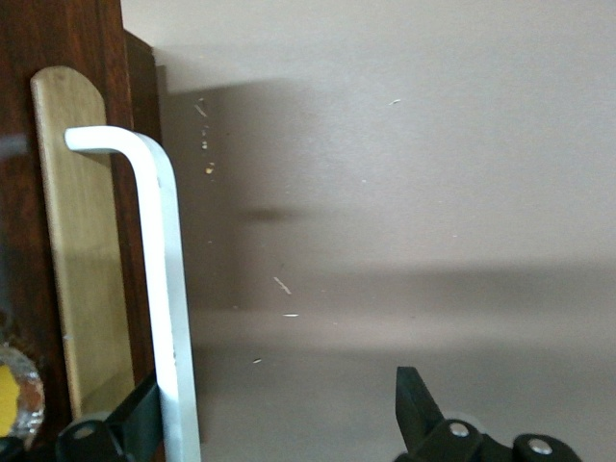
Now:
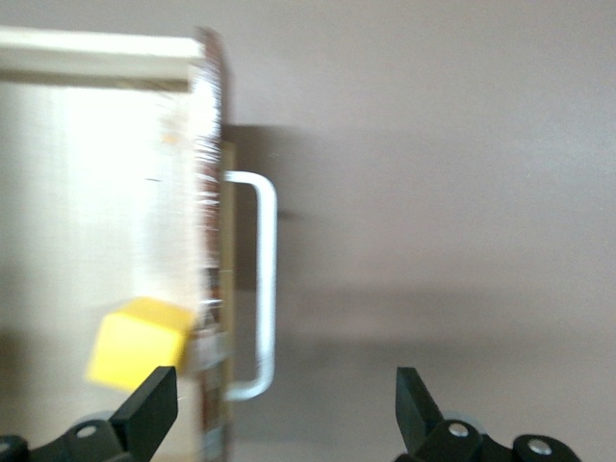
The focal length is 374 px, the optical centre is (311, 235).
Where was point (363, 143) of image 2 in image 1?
[560, 52]
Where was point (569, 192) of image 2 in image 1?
out of view
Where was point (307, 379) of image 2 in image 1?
hidden
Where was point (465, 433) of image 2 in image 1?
on the gripper
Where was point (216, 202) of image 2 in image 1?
moved
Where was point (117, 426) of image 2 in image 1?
on the gripper
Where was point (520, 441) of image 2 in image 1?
on the gripper
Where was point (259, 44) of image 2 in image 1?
out of view
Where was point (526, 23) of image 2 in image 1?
out of view
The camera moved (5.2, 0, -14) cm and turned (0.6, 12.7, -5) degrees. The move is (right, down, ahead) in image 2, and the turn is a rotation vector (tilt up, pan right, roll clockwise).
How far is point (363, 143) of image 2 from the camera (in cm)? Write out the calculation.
Same point in image 1: (560, 52)
Lens distortion: small
Corrected for the turn = (560, 52) rotated by (-0.6, -12.7, 5) degrees = (466, 93)
Disparity in x = 466 - 363 = 103 px
Pixels from centre = 466 - 311 = 155 px
Depth = (focal length * move right - pixels from centre * move ahead) / disparity = (374 * 5.2 - 155 * (-14)) / 103 = (1944.8 - (-2170)) / 103 = 4114.8 / 103 = 39.9 cm
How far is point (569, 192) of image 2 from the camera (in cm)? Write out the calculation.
Same point in image 1: out of view, so can't triangulate
Estimated depth: about 40.1 cm
